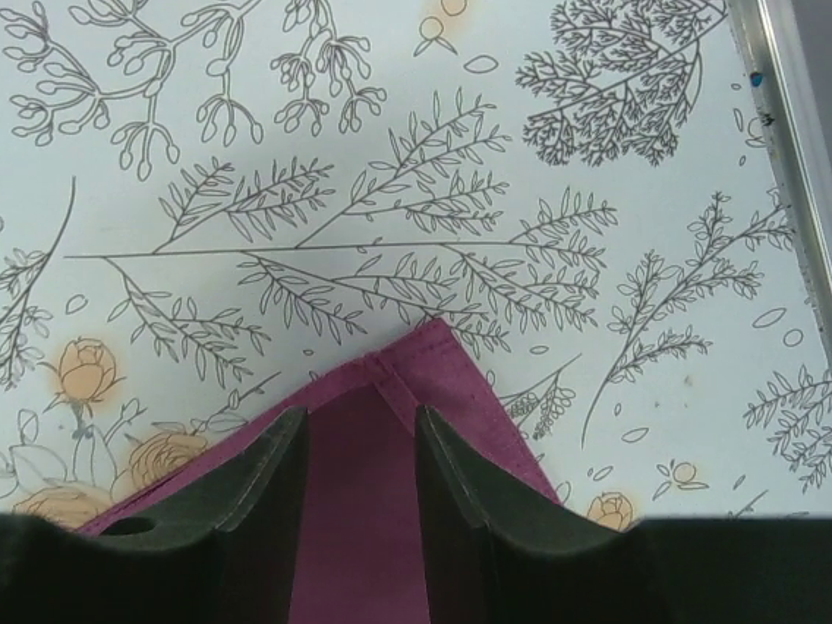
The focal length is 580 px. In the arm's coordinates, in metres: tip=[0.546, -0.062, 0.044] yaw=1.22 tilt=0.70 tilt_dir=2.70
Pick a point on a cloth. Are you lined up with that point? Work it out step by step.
Cloth: pixel (359, 618)
Where the gripper would land, going straight down: (355, 397)
Gap right in the picture ≈ 0.001 m
Gap up in the picture ≈ -0.076 m
Picture right, in the arm's axes = (cos(yaw), sin(yaw)) = (cos(1.22), sin(1.22)) = (0.344, 0.939)
Picture up, in the arm's axes = (-sin(yaw), cos(yaw)) = (-0.939, 0.344)
Move = gap right * picture right + gap up * picture up = 0.001 * (0.344, 0.939) + (-0.076) * (-0.939, 0.344) = (0.072, -0.025) m
Target = tip + move = (0.546, -0.062) + (0.072, -0.025) = (0.618, -0.087) m
Length of the move = sqrt(0.072^2 + (-0.025)^2) = 0.076 m
Lined up (within 0.02 m)? 0.076 >= 0.02, so no
